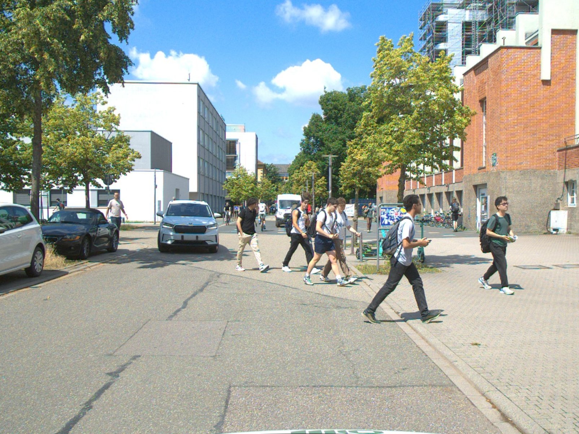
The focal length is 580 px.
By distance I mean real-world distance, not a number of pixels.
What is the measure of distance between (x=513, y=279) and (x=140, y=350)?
8.96 metres

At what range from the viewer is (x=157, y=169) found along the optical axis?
58.2m

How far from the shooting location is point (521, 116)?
29.0 meters

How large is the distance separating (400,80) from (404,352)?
9.49 m

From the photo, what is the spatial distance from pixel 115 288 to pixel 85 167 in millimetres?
25349

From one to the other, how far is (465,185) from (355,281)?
24.1 meters

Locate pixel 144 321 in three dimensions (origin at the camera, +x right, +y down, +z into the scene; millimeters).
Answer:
(-1984, 1359, 8044)

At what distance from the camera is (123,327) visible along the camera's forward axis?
7621 millimetres

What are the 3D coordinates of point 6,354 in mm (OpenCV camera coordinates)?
(-2986, 1379, 6260)

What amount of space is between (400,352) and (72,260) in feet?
39.7

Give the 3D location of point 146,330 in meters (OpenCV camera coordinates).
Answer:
(-1.84, 1.39, 7.59)

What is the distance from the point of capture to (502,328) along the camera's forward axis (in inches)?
304

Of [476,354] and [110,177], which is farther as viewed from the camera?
[110,177]

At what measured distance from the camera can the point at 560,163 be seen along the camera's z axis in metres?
28.8

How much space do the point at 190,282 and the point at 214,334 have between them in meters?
4.97

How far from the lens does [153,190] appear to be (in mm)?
53108

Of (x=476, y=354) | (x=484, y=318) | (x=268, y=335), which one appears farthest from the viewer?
(x=484, y=318)

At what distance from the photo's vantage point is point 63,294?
10099 millimetres

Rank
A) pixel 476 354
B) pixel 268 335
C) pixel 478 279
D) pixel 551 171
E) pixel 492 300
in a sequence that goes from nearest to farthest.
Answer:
pixel 476 354, pixel 268 335, pixel 492 300, pixel 478 279, pixel 551 171

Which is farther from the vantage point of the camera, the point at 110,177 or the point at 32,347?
the point at 110,177

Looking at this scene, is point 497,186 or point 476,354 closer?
point 476,354

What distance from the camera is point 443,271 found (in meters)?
14.3

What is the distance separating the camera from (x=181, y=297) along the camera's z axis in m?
10.2
